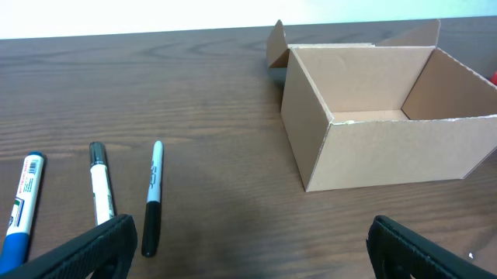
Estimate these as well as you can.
<question>Answer false or true: the white marker at pixel (102, 197) is to the left of the blue-capped marker at pixel (14, 250).</question>
<answer>false</answer>
<question>In standard image coordinates, where y grows downward, which of the blue-capped marker at pixel (14, 250) or the white marker at pixel (102, 197) has the larger y value?</question>
<answer>the blue-capped marker</answer>
<question>So that the arms' paths don't cross, which object should the right-hand arm in the image handle, the blue-capped marker at pixel (14, 250) or the white marker at pixel (102, 197)?</question>
<answer>the white marker</answer>
<question>If the photo were a map with north at the top, would the white marker at pixel (102, 197) be north of the blue-capped marker at pixel (14, 250)?</question>
<answer>yes</answer>
